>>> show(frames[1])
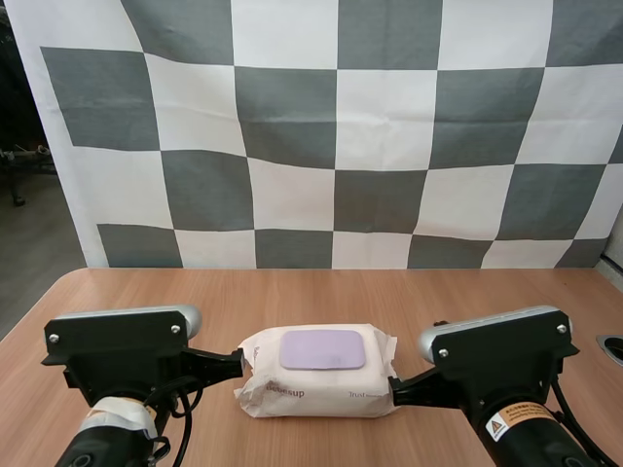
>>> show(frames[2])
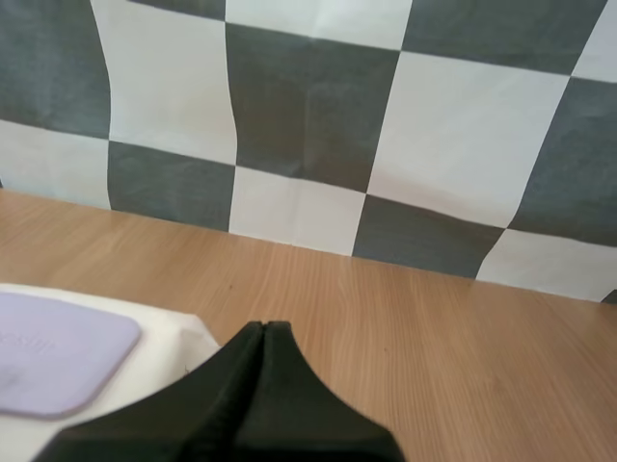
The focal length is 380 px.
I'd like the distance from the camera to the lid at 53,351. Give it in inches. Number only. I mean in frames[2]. 7.1
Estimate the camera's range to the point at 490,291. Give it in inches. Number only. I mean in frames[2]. 17.2
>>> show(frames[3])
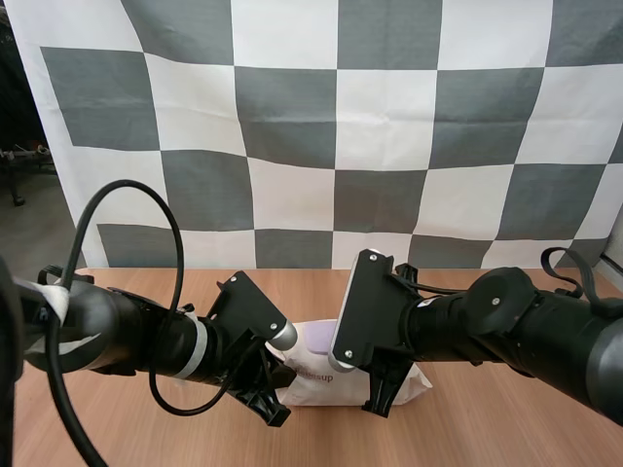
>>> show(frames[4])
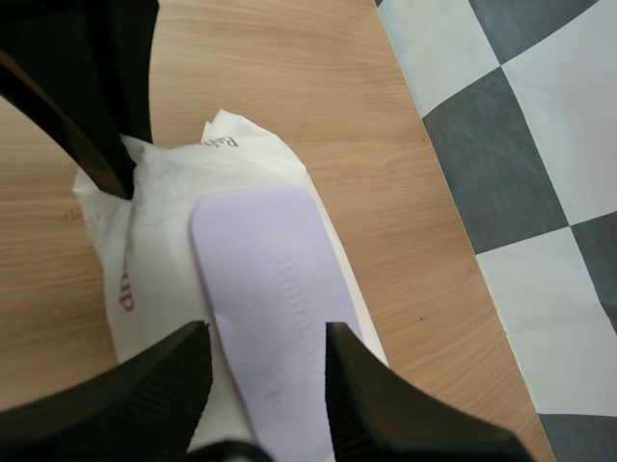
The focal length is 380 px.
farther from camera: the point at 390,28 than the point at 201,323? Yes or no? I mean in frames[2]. Yes.
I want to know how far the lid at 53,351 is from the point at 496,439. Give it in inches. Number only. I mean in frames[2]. 11.2
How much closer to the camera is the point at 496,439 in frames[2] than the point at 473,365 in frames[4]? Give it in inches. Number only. 1.9
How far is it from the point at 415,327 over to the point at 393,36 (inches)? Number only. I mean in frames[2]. 10.4
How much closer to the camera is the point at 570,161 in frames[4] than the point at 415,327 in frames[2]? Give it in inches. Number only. 2.4
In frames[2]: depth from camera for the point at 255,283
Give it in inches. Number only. 14.9
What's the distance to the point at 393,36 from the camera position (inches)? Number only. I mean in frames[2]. 12.5
